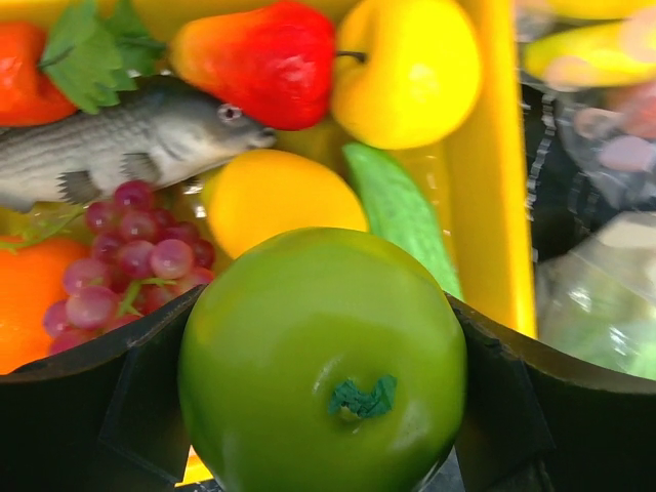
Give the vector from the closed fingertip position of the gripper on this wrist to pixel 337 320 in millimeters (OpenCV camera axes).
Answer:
(4, -5, -66)

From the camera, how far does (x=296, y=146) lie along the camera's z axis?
0.24 metres

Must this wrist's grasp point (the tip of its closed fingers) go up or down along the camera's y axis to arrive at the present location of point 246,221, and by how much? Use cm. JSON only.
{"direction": "up", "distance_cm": 3.3}

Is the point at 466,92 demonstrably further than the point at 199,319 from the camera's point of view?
Yes

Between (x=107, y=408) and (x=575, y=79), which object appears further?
(x=575, y=79)

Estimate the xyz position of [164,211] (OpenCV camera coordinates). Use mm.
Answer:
(-86, -20, 207)

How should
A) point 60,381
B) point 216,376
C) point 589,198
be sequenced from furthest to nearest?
point 589,198 > point 216,376 > point 60,381

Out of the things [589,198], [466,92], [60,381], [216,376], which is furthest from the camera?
[589,198]

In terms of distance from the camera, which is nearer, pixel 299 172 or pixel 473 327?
pixel 473 327

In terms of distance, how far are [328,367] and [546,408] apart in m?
0.04

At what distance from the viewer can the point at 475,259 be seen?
24.8cm

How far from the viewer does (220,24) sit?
185 millimetres

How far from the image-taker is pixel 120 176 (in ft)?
0.66

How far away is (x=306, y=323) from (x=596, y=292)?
0.662 ft

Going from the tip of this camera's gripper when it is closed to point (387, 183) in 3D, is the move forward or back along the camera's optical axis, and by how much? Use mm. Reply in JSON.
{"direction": "forward", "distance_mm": 69}

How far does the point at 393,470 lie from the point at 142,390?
0.187ft

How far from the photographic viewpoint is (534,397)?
7.6 cm

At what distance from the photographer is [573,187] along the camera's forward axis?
11.13 inches

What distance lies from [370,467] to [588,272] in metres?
0.20

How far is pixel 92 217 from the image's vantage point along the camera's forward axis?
7.80 inches

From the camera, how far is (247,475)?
0.268 ft

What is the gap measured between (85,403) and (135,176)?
0.16 metres

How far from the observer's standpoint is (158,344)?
9.7 centimetres

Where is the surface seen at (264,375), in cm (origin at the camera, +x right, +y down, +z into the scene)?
(-1.3, 2.5, 8.0)

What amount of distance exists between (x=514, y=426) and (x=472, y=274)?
178 mm

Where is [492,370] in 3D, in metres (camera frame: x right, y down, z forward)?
(0.039, 0.029, 0.096)

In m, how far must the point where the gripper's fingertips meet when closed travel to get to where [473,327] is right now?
0.06
